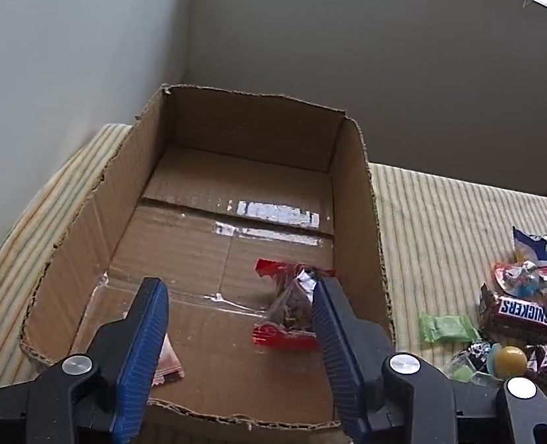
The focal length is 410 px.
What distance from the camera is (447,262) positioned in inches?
12.39

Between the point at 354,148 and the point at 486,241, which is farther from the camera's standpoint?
the point at 486,241

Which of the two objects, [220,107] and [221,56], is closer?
[220,107]

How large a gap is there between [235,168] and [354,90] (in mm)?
516

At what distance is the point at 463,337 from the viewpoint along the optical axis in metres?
0.260

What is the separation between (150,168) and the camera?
315 millimetres

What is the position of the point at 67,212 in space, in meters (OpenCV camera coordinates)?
(-0.156, -0.005, 0.280)

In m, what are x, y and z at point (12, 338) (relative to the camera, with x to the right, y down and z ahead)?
(-0.153, 0.074, 0.199)

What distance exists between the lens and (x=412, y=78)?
74.5 centimetres

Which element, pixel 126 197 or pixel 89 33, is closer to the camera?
pixel 126 197

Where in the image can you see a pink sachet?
(170, 362)

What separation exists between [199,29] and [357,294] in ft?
2.110

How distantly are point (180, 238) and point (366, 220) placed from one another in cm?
12.9

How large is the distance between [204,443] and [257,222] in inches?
6.59

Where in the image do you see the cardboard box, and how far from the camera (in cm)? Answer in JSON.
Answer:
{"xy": [354, 168], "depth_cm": 30.1}

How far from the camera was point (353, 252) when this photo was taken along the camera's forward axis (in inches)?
10.24

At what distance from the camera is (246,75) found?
76.0 centimetres

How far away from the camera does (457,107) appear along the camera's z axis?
2.563 ft

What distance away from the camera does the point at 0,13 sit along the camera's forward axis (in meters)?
0.175

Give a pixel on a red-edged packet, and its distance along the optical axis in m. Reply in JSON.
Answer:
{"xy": [288, 312], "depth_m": 0.218}
